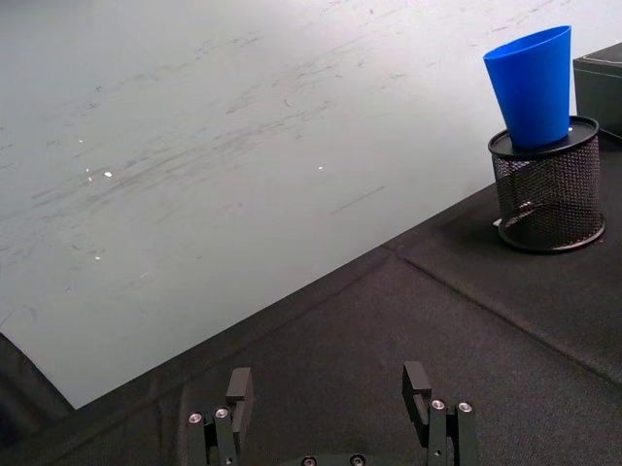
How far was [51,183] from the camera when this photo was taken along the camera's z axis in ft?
1.935

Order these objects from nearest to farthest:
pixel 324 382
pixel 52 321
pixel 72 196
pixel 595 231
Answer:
pixel 324 382 → pixel 595 231 → pixel 72 196 → pixel 52 321

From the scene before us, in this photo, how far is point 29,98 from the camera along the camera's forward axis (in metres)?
0.549

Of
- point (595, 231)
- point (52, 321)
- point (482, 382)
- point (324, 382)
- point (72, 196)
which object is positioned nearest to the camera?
point (482, 382)

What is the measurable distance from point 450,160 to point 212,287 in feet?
1.776

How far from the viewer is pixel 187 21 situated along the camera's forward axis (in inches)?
22.67

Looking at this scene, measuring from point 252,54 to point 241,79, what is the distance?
0.042 metres

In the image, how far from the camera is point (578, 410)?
0.713 ft

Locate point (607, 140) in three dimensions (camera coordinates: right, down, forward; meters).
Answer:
(0.372, -0.110, 0.478)

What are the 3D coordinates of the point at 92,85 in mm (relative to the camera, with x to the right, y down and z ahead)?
(-328, -211, 567)

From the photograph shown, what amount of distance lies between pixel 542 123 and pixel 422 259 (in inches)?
6.67

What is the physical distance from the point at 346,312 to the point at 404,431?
0.142 m

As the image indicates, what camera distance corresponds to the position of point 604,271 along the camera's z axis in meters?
0.300

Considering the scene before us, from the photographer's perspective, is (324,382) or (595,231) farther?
(595,231)

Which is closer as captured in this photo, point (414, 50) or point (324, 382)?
point (324, 382)

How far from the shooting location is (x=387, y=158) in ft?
2.445

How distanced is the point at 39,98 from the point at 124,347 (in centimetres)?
44.1

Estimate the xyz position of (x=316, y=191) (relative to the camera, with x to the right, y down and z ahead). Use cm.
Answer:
(0.7, -6.7, 72.3)

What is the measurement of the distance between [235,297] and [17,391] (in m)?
0.373

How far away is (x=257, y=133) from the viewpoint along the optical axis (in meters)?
0.657

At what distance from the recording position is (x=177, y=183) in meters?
0.644

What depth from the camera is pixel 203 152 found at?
2.104 feet

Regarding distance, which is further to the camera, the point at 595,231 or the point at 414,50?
the point at 414,50
